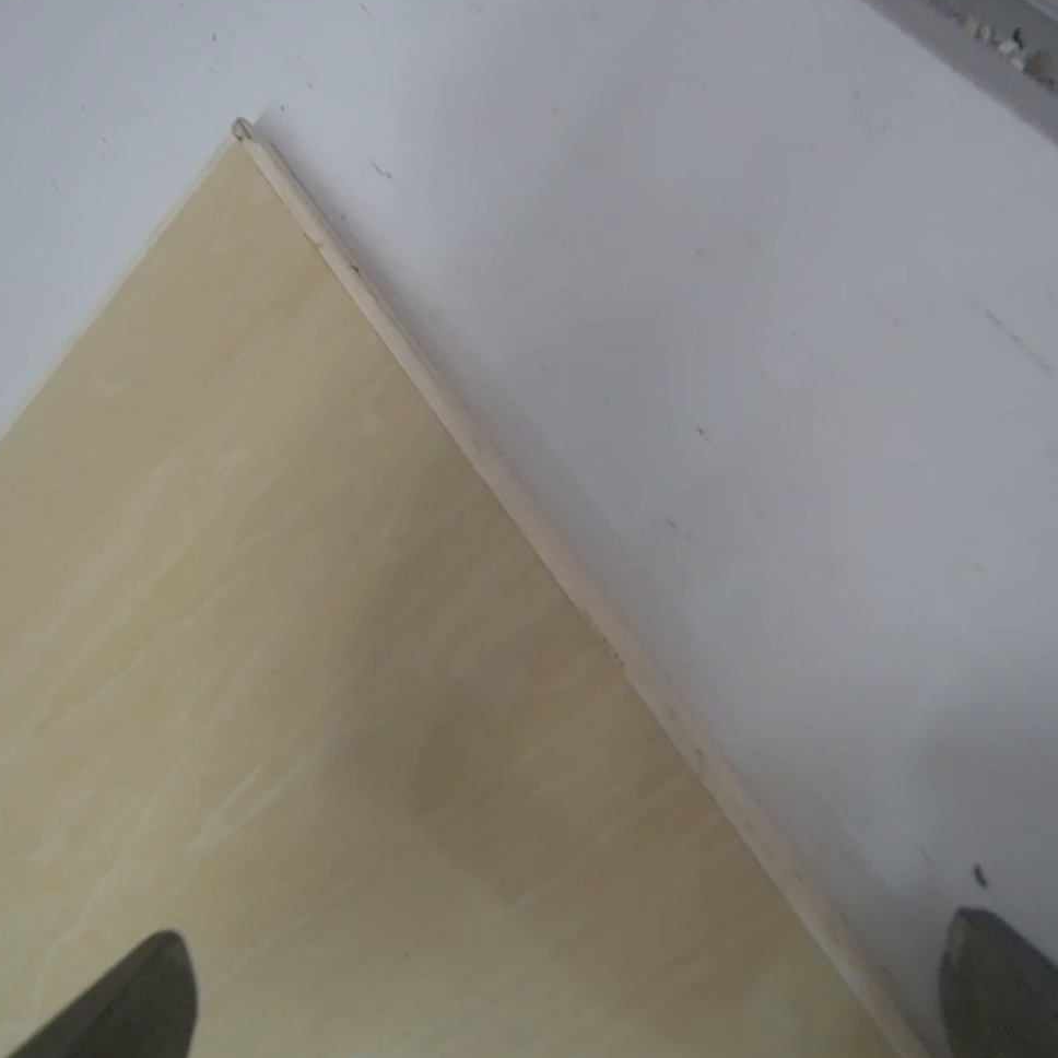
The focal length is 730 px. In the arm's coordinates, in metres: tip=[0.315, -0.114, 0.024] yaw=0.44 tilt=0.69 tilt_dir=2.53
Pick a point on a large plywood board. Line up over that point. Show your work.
Large plywood board: pixel (226, 690)
Where the gripper would land: (553, 921)
Error right in the image ~ -0.062 m
Error up in the image ~ 0.028 m
Image right, in the arm's axes = (cos(yaw), sin(yaw)) = (cos(0.44), sin(0.44)) = (0.905, 0.426)
Image up, in the arm's axes = (-sin(yaw), cos(yaw)) = (-0.426, 0.905)
Move = error right * image right + error up * image up = -0.062 * (0.905, 0.426) + 0.028 * (-0.426, 0.905) = (-0.068, -0.001) m
Target = tip + move = (0.315, -0.114) + (-0.068, -0.001) = (0.247, -0.115) m
Length of the move = sqrt((-0.068)**2 + (-0.001)**2) = 0.068 m
Lined up already (within 0.02 m)? 0.068 >= 0.02, so no
